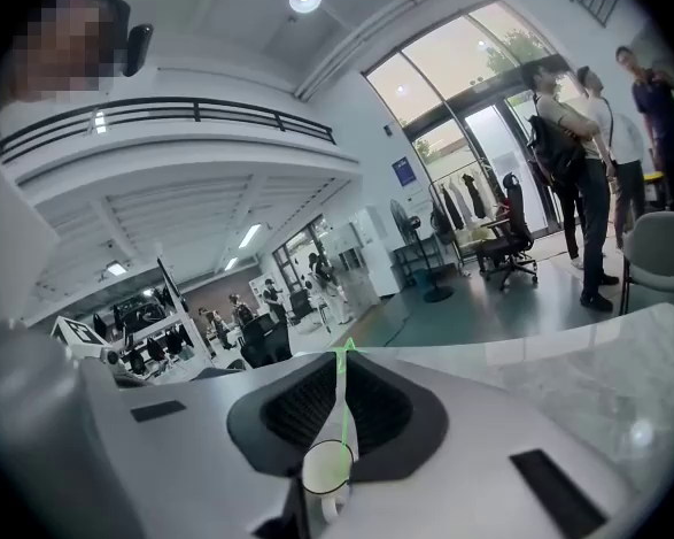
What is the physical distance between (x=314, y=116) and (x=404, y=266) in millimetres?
3752

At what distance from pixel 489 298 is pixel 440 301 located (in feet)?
1.956

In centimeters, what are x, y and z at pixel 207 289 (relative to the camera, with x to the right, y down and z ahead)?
(-327.2, 49.9, 382.6)

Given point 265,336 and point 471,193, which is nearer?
point 265,336

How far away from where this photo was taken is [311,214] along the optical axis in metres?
4.221

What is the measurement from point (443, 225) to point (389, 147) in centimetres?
166.0

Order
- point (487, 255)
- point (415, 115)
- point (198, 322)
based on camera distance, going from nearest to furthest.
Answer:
1. point (487, 255)
2. point (415, 115)
3. point (198, 322)

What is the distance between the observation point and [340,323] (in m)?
3.204

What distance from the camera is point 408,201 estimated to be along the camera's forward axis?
2.771 metres

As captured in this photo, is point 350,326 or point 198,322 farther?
point 198,322

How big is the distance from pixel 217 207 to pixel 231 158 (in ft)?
4.371

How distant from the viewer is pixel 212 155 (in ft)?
4.226

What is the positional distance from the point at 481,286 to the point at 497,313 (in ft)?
2.103

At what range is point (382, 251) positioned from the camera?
9.638ft

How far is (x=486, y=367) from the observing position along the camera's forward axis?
253 millimetres

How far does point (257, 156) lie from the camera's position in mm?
1634

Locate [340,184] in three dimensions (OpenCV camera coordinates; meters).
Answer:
(0.068, -1.772, 3.414)

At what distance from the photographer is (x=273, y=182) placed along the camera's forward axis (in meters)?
2.585

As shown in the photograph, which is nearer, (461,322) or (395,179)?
(461,322)

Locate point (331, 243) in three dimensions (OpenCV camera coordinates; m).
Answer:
(-0.120, -0.550, 3.594)

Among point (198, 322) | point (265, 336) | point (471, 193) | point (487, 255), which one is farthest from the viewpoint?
point (198, 322)

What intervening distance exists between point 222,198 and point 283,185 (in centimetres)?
105.1

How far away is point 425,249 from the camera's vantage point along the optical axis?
2831 millimetres
